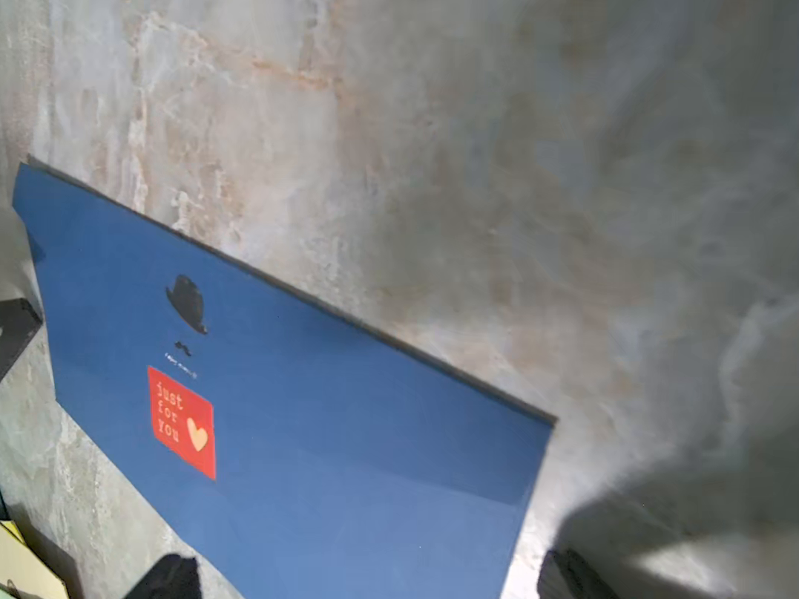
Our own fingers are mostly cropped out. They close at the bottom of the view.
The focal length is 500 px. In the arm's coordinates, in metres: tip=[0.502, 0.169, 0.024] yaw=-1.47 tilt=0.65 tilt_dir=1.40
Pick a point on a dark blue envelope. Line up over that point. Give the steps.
Dark blue envelope: pixel (357, 514)
Where the gripper would land: (422, 510)
Gap right in the picture ≈ -0.017 m
Gap up in the picture ≈ -0.010 m
Picture right, in the arm's axes = (cos(yaw), sin(yaw)) = (cos(-1.47), sin(-1.47)) = (0.101, -0.995)
Picture up, in the arm's axes = (-sin(yaw), cos(yaw)) = (0.995, 0.101)
Move = gap right × picture right + gap up × picture up = -0.017 × (0.101, -0.995) + (-0.010) × (0.995, 0.101) = (-0.012, 0.016) m
Goal = tip + move = (0.502, 0.169) + (-0.012, 0.016) = (0.490, 0.185) m
Distance to move = √((-0.012)² + 0.016²) = 0.02000 m
Lined up already (within 0.02 m)? 0.02000 ≥ 0.02, so no
